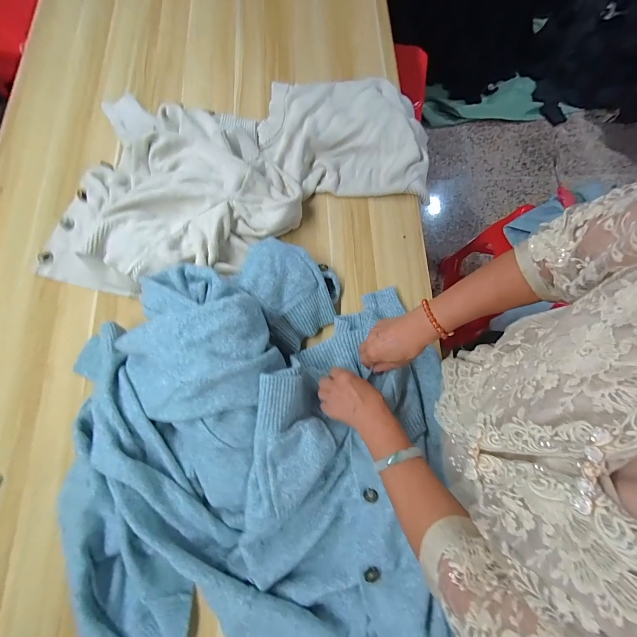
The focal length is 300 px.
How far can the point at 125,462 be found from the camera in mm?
440

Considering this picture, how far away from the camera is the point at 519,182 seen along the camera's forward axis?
1478 millimetres

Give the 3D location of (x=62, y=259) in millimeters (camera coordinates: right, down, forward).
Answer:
(-546, -126, 647)

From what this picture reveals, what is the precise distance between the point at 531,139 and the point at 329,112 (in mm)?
1427

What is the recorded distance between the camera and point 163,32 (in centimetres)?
86.7

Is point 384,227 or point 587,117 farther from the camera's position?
point 587,117

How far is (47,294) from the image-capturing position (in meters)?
0.67

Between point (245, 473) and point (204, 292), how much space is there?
30.0 cm

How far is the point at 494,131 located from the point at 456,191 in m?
0.42

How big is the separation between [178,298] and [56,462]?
1.484 ft

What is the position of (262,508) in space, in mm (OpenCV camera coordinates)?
(-76, 261, 418)

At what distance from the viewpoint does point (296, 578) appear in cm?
46.3

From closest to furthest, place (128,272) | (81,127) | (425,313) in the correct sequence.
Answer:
(425,313) → (128,272) → (81,127)

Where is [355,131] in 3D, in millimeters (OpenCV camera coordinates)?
(82, -416, 676)

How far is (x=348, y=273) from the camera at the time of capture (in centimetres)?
64.0

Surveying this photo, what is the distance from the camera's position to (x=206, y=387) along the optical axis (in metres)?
0.43

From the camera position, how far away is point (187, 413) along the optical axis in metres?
0.43

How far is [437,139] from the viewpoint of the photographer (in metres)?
1.56

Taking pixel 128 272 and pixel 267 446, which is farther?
pixel 128 272

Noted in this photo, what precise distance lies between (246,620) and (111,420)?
34.5 centimetres

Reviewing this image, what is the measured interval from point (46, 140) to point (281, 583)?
3.467 feet

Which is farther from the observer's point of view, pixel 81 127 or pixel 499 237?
pixel 499 237

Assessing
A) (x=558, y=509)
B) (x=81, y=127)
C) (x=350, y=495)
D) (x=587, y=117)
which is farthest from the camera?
(x=587, y=117)
